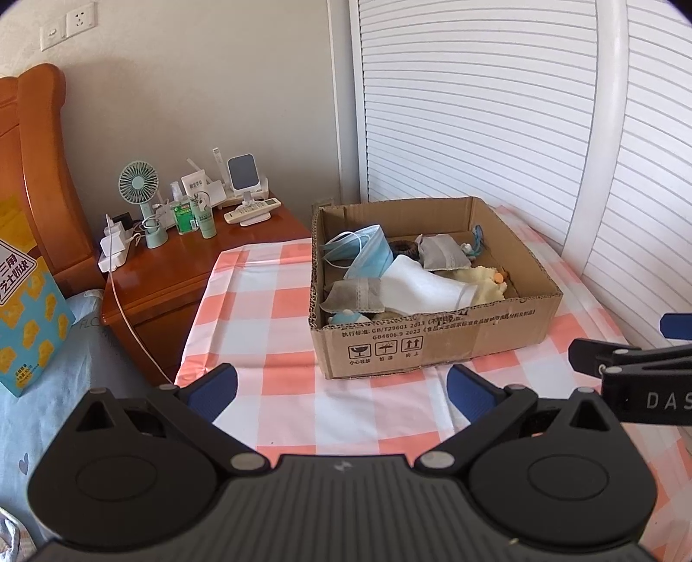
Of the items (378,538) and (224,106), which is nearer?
(378,538)

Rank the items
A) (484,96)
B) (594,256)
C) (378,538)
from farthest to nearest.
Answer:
(484,96)
(594,256)
(378,538)

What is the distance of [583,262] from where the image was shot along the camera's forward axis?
1.378 ft

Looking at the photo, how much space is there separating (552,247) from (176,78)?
0.98m

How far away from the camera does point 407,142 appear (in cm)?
78.6

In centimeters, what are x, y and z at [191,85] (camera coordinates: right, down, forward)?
(-41.2, -55.2, 68.0)

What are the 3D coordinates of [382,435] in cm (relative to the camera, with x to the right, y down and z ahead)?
(3.5, 13.1, 26.6)

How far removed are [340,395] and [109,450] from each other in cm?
26.6

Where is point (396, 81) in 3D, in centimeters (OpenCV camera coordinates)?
(13.9, -54.2, 71.1)

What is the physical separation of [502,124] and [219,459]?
2.145ft

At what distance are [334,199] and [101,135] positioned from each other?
80.4 cm

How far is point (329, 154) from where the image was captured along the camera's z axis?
1.00 m

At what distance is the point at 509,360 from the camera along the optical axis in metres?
0.31

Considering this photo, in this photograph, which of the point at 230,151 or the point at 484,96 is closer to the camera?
the point at 484,96

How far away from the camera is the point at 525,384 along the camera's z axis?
28.4cm

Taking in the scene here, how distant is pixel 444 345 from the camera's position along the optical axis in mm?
293

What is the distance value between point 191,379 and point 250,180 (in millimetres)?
513

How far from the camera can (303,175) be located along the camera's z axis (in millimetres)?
1006

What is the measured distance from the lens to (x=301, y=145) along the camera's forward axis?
0.94 meters

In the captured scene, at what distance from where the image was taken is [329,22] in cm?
72.8

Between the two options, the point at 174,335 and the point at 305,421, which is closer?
the point at 305,421

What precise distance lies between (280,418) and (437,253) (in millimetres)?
265

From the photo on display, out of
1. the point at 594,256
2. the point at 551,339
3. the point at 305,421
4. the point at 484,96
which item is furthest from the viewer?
the point at 484,96
